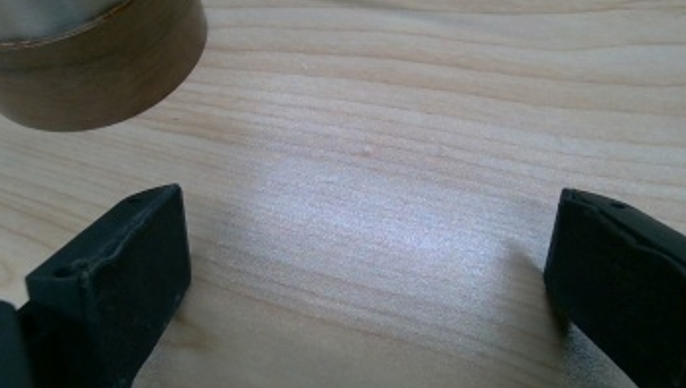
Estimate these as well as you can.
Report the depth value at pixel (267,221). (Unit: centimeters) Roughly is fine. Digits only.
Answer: 11
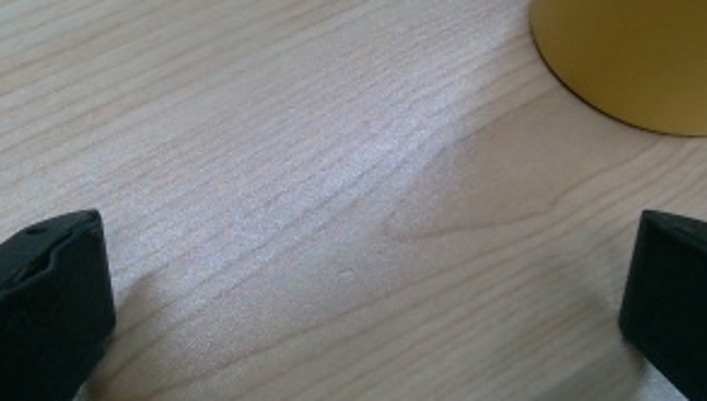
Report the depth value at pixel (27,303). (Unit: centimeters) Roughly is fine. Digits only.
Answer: 6
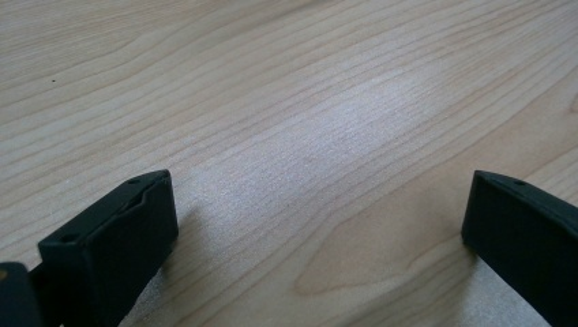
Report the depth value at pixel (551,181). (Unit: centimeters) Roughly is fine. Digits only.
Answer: 10
